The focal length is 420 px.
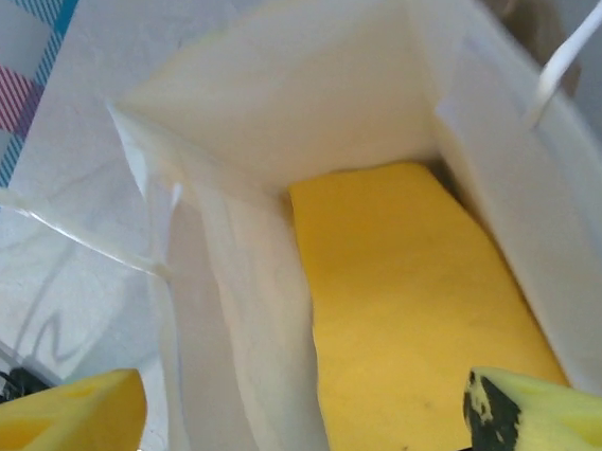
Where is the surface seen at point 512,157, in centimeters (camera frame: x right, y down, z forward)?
(6.3, -2.0, 12.5)

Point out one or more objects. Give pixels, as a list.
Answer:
- yellow sheet (408, 317)

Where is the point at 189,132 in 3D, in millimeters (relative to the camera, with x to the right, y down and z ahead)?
(-49, -40, 182)

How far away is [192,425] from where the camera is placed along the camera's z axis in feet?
0.418

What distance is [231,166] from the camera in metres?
0.221

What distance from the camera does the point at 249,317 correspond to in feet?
0.622

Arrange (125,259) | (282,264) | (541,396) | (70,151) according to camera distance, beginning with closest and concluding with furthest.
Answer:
(541,396) < (282,264) < (125,259) < (70,151)

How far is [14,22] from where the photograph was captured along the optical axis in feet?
1.962

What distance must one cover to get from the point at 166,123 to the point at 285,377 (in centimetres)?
12.7

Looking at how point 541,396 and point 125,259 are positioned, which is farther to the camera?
point 125,259

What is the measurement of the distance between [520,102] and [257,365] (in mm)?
140

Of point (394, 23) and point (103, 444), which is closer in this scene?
point (103, 444)

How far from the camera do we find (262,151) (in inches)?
8.50

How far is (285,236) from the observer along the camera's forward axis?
0.257 meters

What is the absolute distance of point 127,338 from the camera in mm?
467

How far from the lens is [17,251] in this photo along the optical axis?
0.567m

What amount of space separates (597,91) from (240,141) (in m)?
0.300

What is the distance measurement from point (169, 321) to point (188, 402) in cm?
2.6
